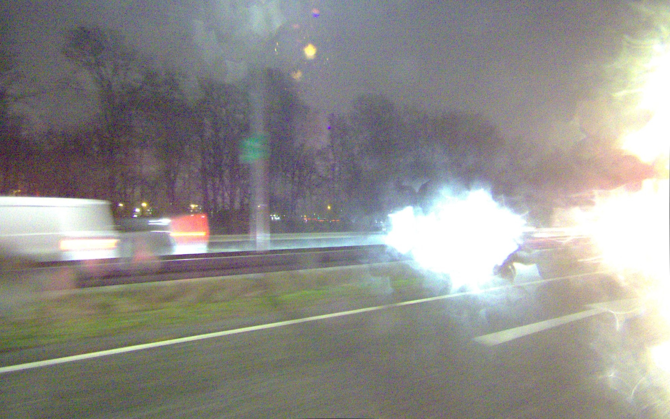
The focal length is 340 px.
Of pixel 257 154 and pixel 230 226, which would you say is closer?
pixel 257 154

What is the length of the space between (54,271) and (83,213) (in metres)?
3.18

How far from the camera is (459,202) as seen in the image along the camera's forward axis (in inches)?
1154

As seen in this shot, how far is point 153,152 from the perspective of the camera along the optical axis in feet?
59.6

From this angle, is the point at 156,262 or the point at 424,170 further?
the point at 424,170

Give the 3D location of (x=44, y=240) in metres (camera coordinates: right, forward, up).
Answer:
(-5.77, 6.76, -0.54)

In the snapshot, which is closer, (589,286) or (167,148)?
(589,286)

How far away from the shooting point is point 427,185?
29.6 metres

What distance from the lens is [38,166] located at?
17450mm

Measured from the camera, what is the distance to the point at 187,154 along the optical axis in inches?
710

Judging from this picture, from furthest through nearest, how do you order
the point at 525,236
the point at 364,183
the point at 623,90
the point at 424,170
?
the point at 364,183 → the point at 424,170 → the point at 525,236 → the point at 623,90

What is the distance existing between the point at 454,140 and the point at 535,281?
1008 inches

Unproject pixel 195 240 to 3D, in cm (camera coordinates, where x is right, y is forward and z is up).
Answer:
(-480, 1161, -93)

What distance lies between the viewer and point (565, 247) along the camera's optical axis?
11.8 metres

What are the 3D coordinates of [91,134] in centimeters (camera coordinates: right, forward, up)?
(-1283, 1791, 390)

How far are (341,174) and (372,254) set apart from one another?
32.6m

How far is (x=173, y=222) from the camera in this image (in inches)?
454

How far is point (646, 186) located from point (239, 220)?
247ft

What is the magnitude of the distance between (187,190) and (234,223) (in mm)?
2973

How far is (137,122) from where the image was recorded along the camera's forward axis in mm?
15670

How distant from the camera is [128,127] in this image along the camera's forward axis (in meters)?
16.6

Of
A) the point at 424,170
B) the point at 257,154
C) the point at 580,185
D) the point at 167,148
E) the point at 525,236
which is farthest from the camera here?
the point at 580,185

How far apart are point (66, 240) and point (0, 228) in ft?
3.35
